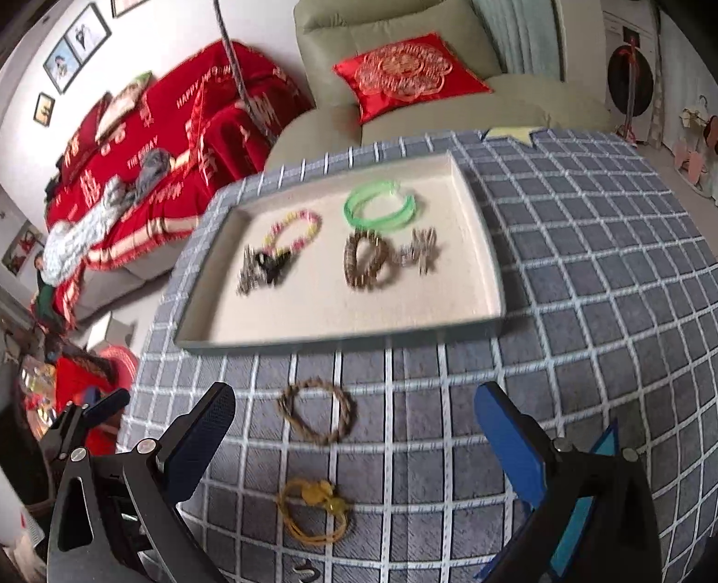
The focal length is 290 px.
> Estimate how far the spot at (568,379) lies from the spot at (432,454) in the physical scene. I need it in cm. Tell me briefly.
Measured in 3D, the distance from the spot at (432,454) to the spot at (568,379) is 10.8 cm.
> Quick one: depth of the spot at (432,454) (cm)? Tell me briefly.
The distance between the lens and the spot at (432,454) is 15.6 cm.
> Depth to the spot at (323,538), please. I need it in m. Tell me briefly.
Measured from the camera, the spot at (323,538) is 0.135 m away.
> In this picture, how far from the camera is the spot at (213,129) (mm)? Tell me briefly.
From the viewpoint of this photo, the spot at (213,129) is 694 mm away.
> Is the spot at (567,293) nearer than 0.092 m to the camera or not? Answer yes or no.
No.
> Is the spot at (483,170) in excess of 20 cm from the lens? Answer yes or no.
Yes.
